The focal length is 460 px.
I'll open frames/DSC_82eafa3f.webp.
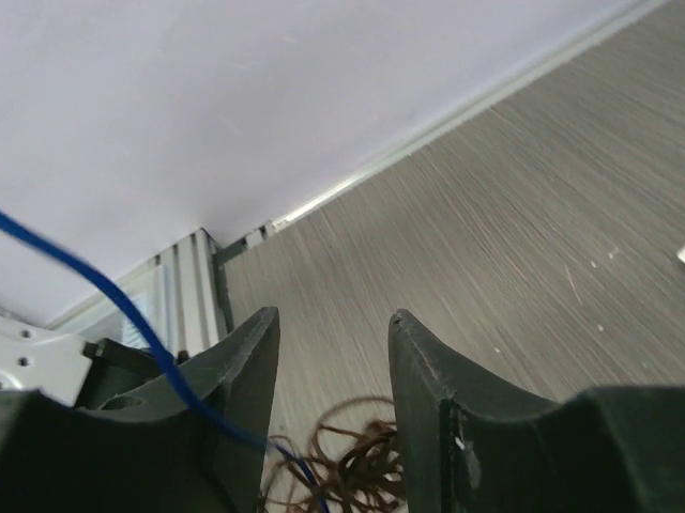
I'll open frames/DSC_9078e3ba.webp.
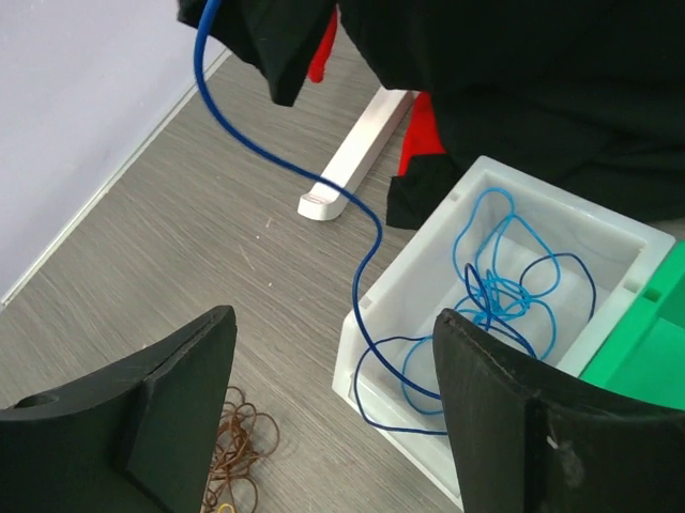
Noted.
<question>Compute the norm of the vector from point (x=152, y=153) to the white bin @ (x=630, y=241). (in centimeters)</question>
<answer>52.0cm</answer>
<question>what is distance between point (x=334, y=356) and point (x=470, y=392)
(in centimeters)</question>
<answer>25.9cm</answer>
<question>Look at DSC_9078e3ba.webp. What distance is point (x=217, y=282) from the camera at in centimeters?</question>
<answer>43.7cm</answer>
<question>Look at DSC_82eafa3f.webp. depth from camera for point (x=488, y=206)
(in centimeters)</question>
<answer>44.3cm</answer>
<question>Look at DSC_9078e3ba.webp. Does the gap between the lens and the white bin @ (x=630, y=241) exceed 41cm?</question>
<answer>no</answer>
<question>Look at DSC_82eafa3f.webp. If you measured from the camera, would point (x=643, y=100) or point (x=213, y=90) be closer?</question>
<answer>point (x=643, y=100)</answer>
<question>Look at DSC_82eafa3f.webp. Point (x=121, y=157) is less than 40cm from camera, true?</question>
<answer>no</answer>
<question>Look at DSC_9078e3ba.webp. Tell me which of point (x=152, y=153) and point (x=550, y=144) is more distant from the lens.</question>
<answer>point (x=152, y=153)</answer>
